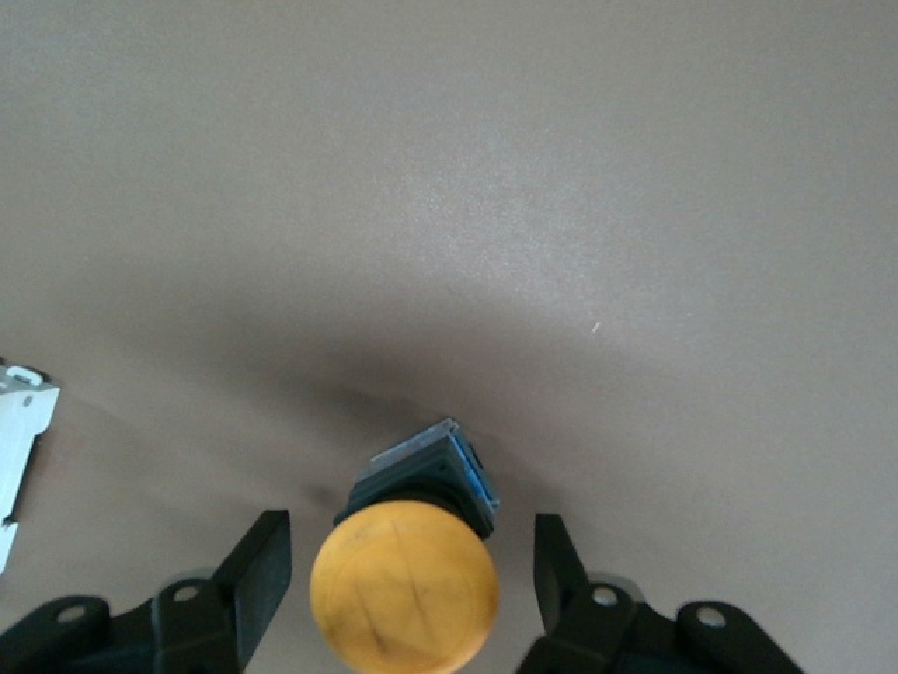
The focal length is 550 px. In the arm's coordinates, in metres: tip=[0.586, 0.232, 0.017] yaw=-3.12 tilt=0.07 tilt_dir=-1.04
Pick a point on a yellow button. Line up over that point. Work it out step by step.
Yellow button: pixel (404, 589)
Where the gripper would land: (416, 537)
Gap right in the image: about 0.002 m
Gap up in the image: about 0.013 m (measured parallel to the ground, though from here the point appears below the landing spot)
Image right, in the arm's axes = (cos(yaw), sin(yaw)) = (cos(-3.12), sin(-3.12)) = (-1.000, -0.022)
Image up, in the arm's axes = (-sin(yaw), cos(yaw)) = (0.022, -1.000)
Move = gap right * image right + gap up * image up = 0.002 * (-1.000, -0.022) + 0.013 * (0.022, -1.000) = (-0.002, -0.013) m
New position = tip + move = (0.586, 0.232) + (-0.002, -0.013) = (0.584, 0.219) m
Distance to move = sqrt((-0.002)^2 + (-0.013)^2) = 0.013 m
Lined up before the move (within 0.02 m)? 0.013 < 0.02, so yes
